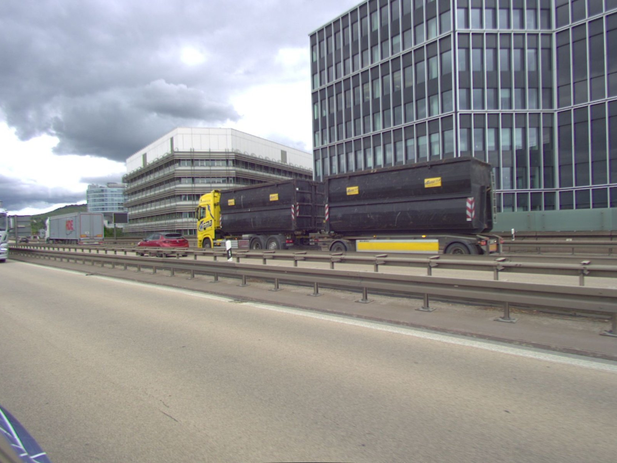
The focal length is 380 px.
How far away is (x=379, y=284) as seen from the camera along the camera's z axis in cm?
701

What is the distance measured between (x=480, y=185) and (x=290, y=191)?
8.94 m

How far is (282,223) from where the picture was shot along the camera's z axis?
63.3ft

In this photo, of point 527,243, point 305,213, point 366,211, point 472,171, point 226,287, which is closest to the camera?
point 226,287

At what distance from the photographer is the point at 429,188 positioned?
14106 millimetres

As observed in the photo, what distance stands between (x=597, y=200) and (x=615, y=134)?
658 cm

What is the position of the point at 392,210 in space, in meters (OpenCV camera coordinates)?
(3.32, -0.80, 15.10)

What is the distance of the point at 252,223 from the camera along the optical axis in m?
21.1

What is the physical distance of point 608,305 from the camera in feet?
15.7

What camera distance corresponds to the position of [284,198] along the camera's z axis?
1913 centimetres

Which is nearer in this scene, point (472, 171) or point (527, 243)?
point (527, 243)

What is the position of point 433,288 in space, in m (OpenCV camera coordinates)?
(2.06, 0.91, 6.32)

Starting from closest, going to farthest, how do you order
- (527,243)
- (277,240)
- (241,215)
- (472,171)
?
(527,243) < (472,171) < (277,240) < (241,215)

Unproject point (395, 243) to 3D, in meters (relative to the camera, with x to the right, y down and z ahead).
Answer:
(3.41, 0.46, 15.07)

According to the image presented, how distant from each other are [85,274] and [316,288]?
1176cm

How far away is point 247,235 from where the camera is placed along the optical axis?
888 inches

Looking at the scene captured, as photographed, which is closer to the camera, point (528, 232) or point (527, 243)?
point (527, 243)

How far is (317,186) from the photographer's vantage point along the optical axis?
1771 centimetres

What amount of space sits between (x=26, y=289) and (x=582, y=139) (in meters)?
48.3

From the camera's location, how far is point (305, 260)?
430 inches

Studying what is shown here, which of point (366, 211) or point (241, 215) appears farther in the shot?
point (241, 215)

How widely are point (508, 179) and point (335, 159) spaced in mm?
43082

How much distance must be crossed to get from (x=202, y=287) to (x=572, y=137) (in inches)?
1747
